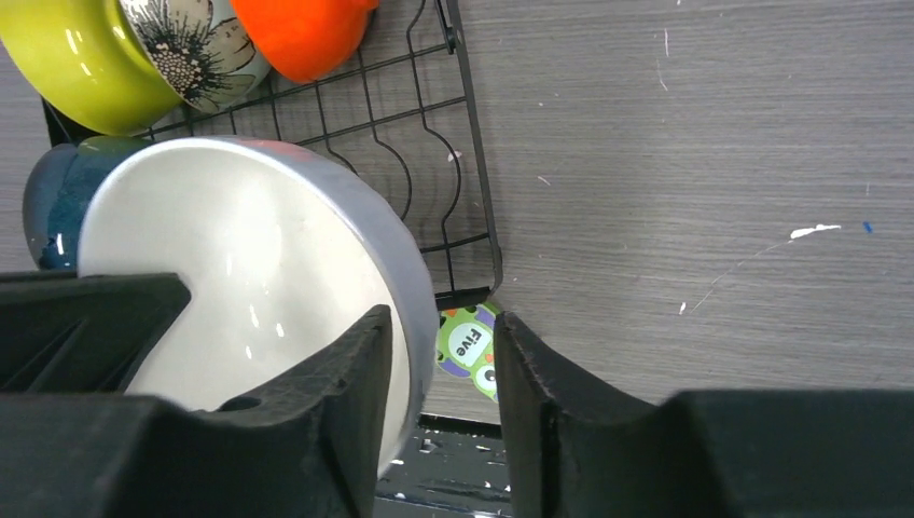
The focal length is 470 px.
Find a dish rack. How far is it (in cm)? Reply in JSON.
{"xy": [385, 118], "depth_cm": 32.9}
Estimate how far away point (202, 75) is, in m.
0.27
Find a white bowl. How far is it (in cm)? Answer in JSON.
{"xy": [233, 210], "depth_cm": 15.7}
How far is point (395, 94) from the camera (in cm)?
33.1
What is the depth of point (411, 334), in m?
0.12
